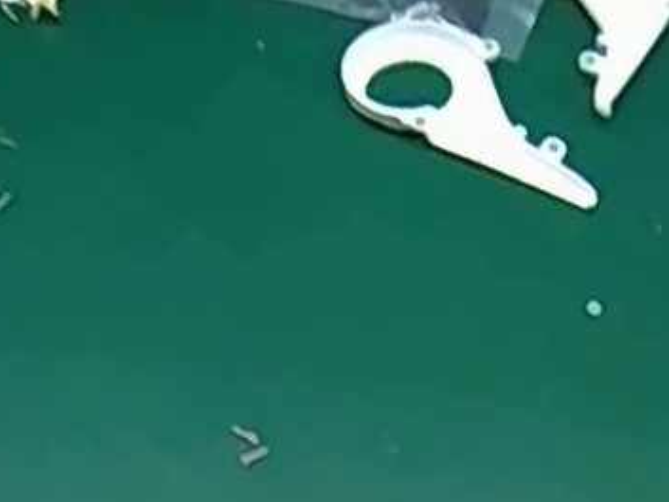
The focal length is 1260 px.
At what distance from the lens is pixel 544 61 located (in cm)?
41.7

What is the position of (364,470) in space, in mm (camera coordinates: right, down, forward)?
(8, 57, 325)

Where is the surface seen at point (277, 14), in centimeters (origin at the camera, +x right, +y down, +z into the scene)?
(-1.9, -8.0, 43.8)

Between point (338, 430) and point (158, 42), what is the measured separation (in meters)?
0.166

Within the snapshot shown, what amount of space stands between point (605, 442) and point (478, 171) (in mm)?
101

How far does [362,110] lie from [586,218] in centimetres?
7.9

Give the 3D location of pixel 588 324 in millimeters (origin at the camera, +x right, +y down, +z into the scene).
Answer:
(72, 21, 354)

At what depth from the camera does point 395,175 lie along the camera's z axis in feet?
1.278

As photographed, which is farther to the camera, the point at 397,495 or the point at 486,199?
the point at 486,199

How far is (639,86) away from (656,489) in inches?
5.67

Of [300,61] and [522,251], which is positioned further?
[300,61]

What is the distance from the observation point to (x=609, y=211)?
1.243 feet

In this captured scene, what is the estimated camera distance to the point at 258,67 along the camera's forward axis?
1.383 feet

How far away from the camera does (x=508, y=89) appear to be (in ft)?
1.338

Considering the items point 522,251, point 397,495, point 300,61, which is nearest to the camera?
point 397,495

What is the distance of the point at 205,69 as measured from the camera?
1.385 ft

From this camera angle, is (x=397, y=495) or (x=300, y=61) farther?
(x=300, y=61)

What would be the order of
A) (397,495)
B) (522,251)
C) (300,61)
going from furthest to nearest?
(300,61) > (522,251) > (397,495)

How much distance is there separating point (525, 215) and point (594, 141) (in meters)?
0.036

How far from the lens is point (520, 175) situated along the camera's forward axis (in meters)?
0.388

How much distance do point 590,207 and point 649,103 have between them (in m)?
0.047

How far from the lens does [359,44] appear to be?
419 mm

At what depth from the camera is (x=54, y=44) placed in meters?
0.440
